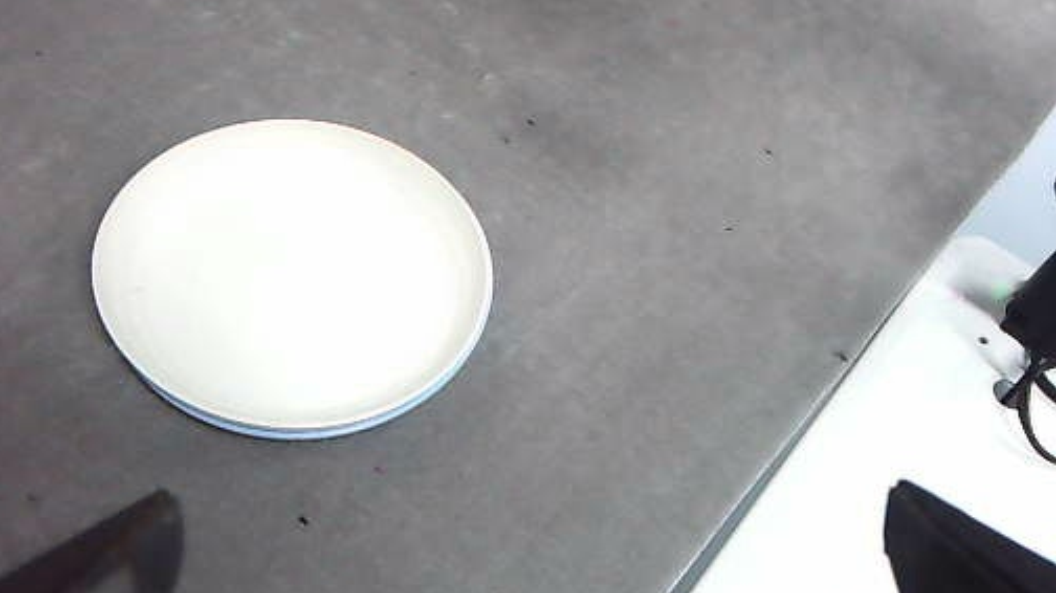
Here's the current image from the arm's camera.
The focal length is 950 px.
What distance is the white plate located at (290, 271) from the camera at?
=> ~529 mm
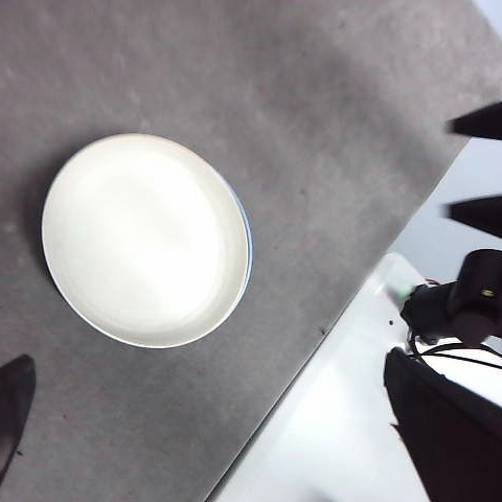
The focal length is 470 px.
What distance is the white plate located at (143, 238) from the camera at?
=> ~464 mm
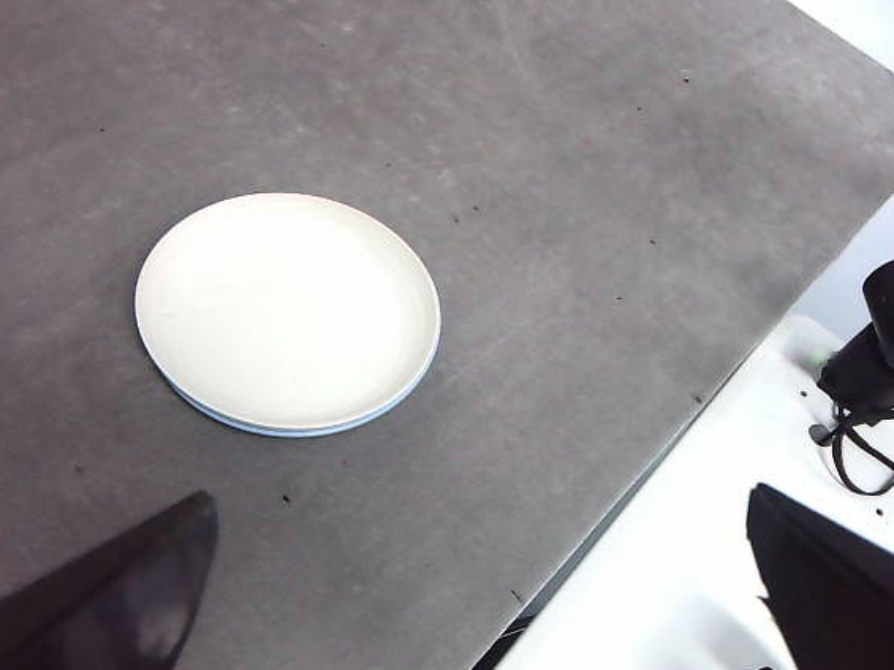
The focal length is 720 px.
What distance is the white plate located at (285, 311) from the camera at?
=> ~524 mm
